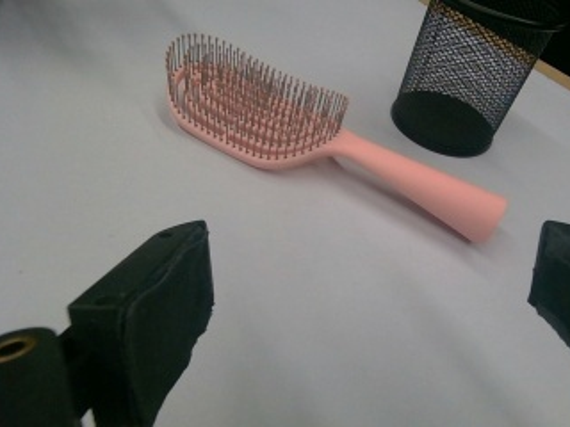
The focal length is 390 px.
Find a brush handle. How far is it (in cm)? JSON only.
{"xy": [469, 209], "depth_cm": 21.0}
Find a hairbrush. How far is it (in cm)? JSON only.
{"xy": [268, 118], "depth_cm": 23.8}
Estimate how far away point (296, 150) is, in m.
0.23
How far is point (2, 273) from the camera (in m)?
0.16
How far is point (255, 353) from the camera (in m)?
0.16
